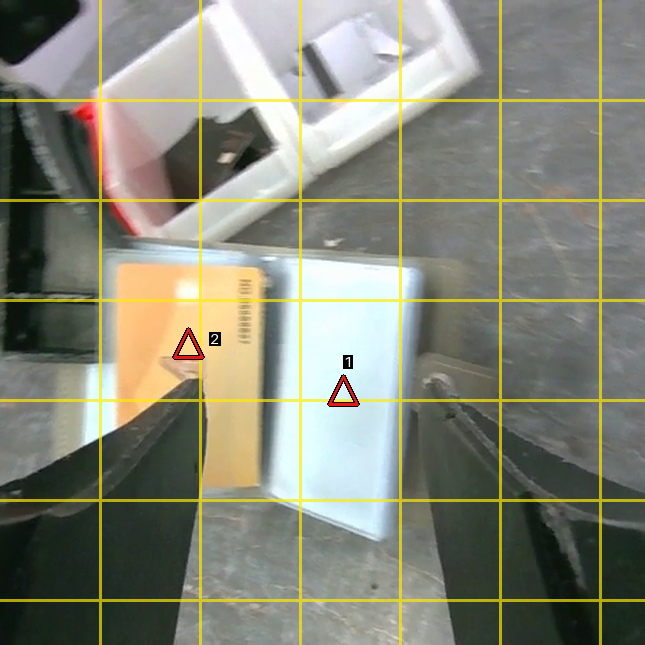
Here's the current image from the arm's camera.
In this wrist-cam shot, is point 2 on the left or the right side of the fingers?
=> left
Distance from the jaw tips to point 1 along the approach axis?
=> approx. 2.9 centimeters
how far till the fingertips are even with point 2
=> approx. 4.4 centimeters
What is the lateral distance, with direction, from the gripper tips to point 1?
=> 1.0 centimeters right
